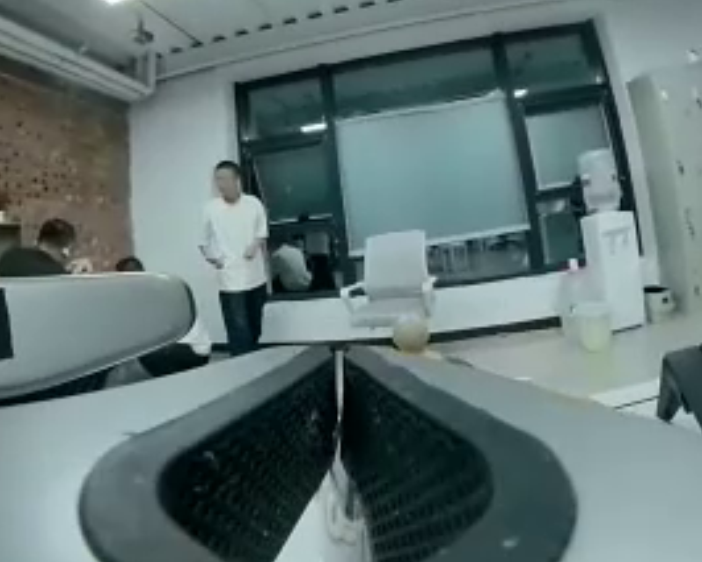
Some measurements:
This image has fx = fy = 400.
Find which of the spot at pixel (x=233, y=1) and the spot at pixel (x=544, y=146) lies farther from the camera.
The spot at pixel (x=544, y=146)

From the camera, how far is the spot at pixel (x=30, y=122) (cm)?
About 242 cm

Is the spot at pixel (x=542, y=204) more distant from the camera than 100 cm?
Yes

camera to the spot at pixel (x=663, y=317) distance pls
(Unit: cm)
About 257 cm

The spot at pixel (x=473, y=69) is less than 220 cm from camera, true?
No

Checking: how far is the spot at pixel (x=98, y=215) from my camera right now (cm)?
About 324 cm

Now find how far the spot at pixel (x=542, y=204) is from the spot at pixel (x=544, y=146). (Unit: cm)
About 52 cm

